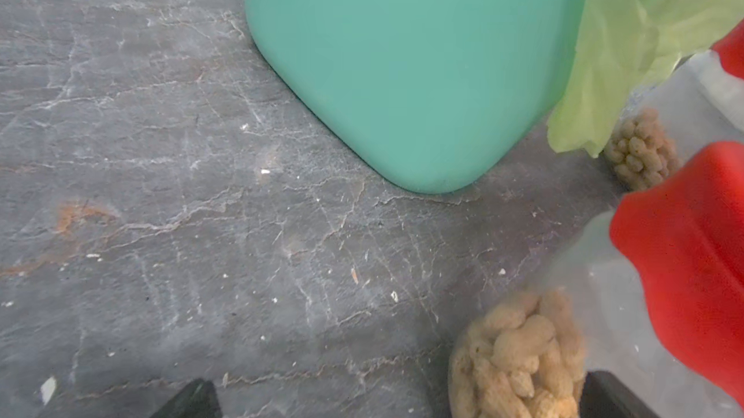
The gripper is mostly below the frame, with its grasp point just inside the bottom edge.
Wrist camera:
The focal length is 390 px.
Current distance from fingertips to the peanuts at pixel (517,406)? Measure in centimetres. 5.5 centimeters
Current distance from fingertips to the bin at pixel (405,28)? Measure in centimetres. 12.4 centimeters
